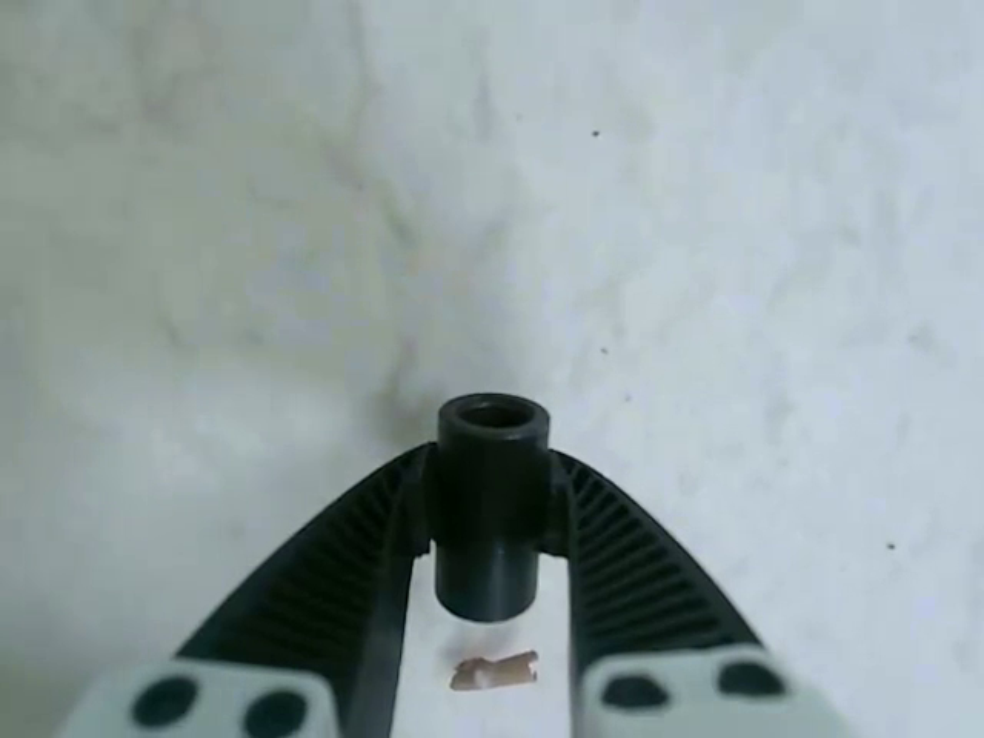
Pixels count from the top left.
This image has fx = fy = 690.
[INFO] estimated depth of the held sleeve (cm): 11.5
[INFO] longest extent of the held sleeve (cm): 4.0
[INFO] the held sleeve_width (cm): 1.9
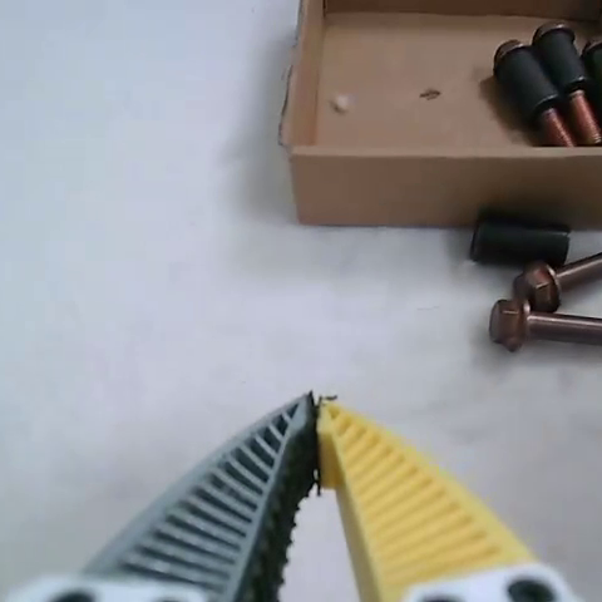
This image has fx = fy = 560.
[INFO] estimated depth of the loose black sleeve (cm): 28.7
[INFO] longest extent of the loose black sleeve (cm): 4.7
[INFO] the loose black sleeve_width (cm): 2.4
